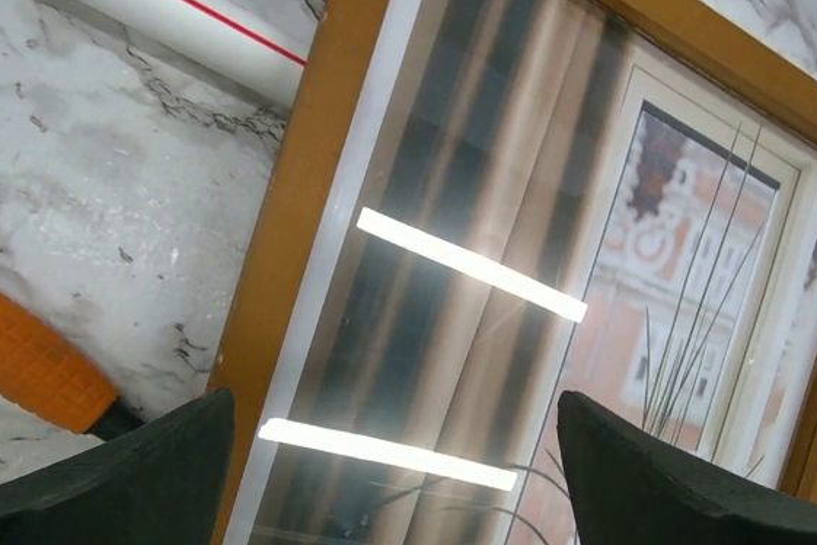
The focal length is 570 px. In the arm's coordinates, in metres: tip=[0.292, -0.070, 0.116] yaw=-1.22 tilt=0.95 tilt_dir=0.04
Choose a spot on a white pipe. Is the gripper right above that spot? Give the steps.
White pipe: pixel (149, 3)
Where the gripper would land: (323, 382)
Error right in the image ~ -0.063 m
Error up in the image ~ 0.134 m
Image right, in the arm's axes = (cos(yaw), sin(yaw)) = (cos(-1.22), sin(-1.22)) = (0.344, -0.939)
Image up, in the arm's axes = (-sin(yaw), cos(yaw)) = (0.939, 0.344)
Move = error right * image right + error up * image up = -0.063 * (0.344, -0.939) + 0.134 * (0.939, 0.344) = (0.104, 0.105) m
Goal = tip + move = (0.292, -0.070) + (0.104, 0.105) = (0.396, 0.035) m
Length of the move = sqrt(0.104**2 + 0.105**2) = 0.148 m
Lined up (within 0.02 m)? 0.148 >= 0.02, so no
